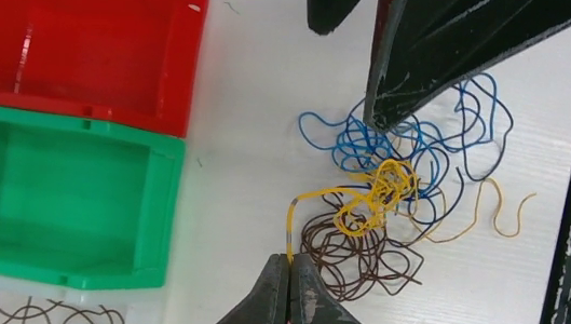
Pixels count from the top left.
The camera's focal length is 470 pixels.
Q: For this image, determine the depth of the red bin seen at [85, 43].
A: 42.4 cm
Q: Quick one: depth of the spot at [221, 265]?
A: 39.6 cm
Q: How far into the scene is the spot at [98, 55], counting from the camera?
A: 42.2 cm
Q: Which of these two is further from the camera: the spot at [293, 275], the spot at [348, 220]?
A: the spot at [348, 220]
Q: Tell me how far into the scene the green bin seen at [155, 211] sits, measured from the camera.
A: 36.6 cm
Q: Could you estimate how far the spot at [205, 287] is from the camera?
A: 39.6 cm
